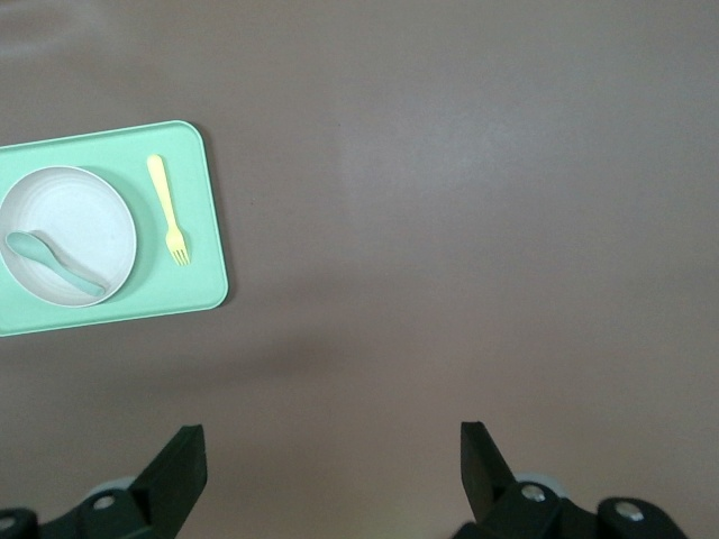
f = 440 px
### Find the distance between the plate at (84, 219) and the camera.
The depth is 0.617 meters.

### Work out how far point (501, 164) is from the camera's viewpoint.
Point (501, 164) sits about 0.595 meters away.

### What's the distance to the fork at (166, 210) from the camera position?
The fork at (166, 210) sits about 0.612 meters away.

### Point (488, 171) is less than 1.4 meters from camera, true?
Yes

### the depth at point (674, 341)?
The camera is 0.623 meters from point (674, 341).

